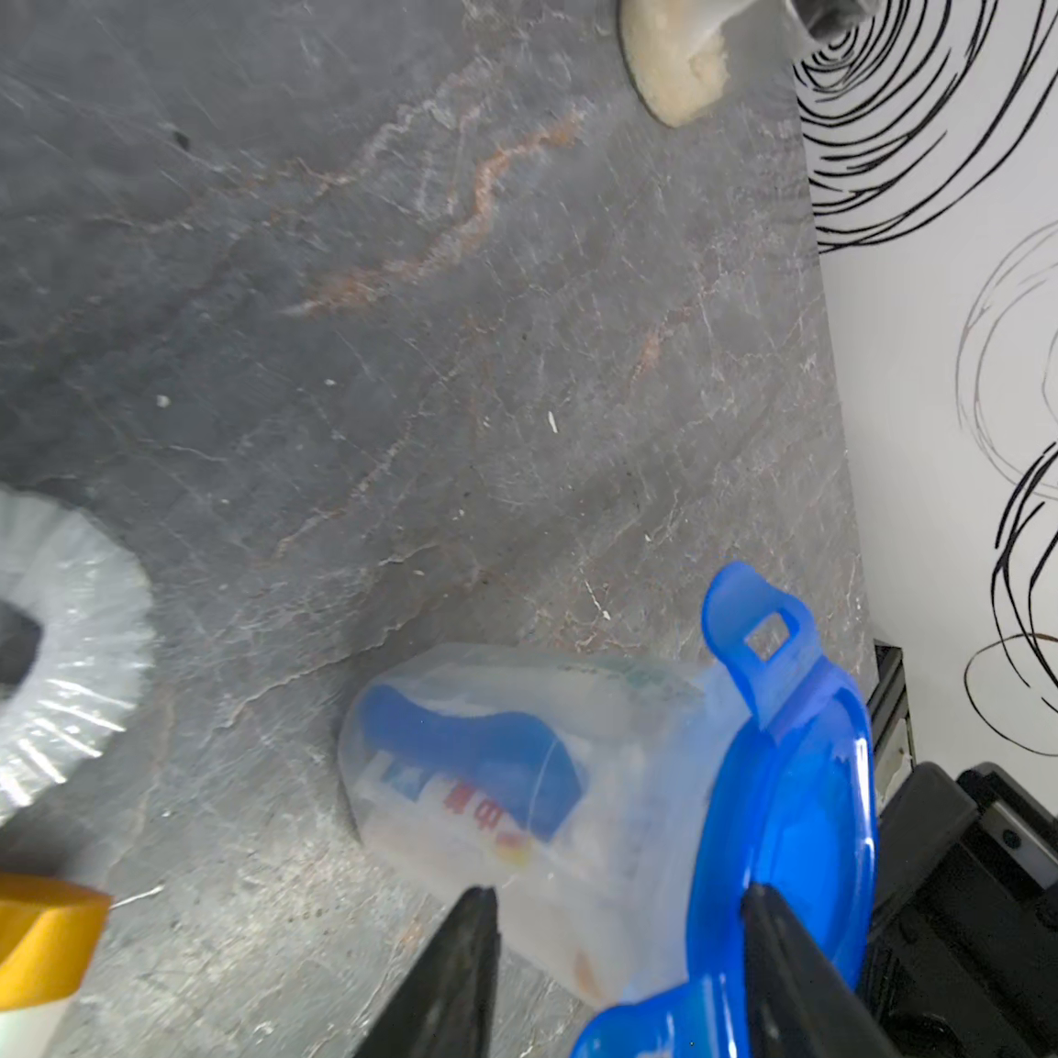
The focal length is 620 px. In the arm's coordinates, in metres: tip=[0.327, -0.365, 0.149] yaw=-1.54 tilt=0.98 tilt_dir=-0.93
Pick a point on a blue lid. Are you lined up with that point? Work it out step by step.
Blue lid: pixel (766, 796)
Going straight down, the gripper lands at: (259, 748)
Error right in the picture ≈ 0.023 m
Error up in the picture ≈ 0.012 m (as if seen from straight overhead; perspective puts the point's pixel below the landing spot)
Picture right, in the arm's axes = (cos(yaw), sin(yaw)) = (cos(-1.54), sin(-1.54)) = (0.031, -1.000)
Picture up, in the arm's axes = (-sin(yaw), cos(yaw)) = (1.000, 0.031)
Move = error right * picture right + error up * picture up = 0.023 * (0.031, -1.000) + 0.012 * (1.000, 0.031) = (0.013, -0.023) m
Target = tip + move = (0.327, -0.365) + (0.013, -0.023) = (0.340, -0.388) m
Distance to move = sqrt(0.013^2 + (-0.023)^2) = 0.026 m
Lined up (within 0.02 m)? 0.026 >= 0.02, so no
